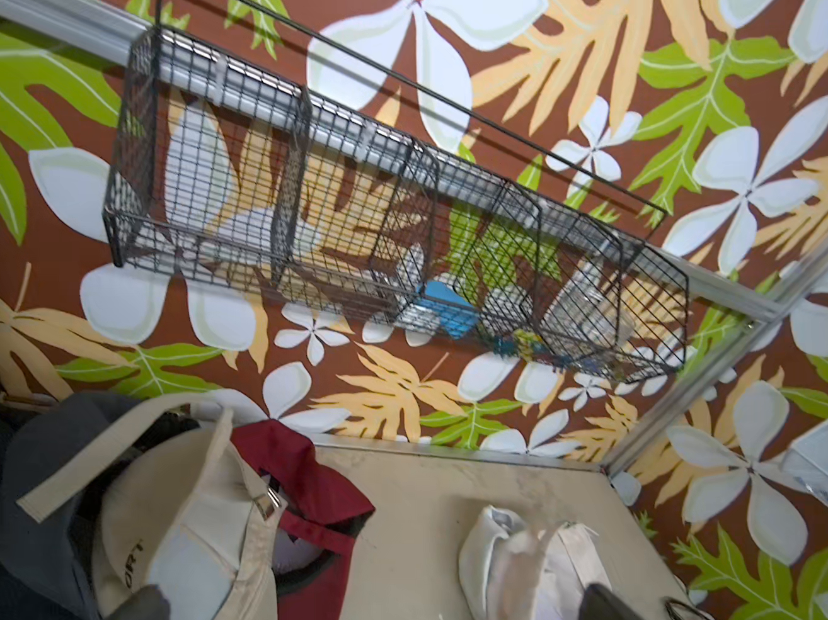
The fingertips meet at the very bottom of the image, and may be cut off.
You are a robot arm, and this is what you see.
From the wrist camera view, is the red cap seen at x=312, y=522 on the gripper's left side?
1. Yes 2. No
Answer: 1.
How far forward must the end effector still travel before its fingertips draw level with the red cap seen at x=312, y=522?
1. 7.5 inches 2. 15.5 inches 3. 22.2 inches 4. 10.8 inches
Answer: 4.
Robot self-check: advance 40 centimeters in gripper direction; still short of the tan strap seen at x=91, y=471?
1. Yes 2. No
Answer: 2.
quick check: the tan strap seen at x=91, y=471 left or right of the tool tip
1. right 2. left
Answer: 2.
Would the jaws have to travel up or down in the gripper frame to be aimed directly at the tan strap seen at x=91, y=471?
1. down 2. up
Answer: 1.
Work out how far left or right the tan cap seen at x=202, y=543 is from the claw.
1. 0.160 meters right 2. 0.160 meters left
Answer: 2.
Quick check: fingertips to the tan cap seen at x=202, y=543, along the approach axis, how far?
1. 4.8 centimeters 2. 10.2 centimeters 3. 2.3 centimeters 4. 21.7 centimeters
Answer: 4.
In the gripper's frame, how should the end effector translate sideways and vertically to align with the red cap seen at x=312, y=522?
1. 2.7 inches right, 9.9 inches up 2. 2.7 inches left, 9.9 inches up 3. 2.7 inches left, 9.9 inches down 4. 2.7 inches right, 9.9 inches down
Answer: 3.
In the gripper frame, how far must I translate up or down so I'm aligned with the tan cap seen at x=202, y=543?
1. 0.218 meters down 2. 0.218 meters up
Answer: 1.
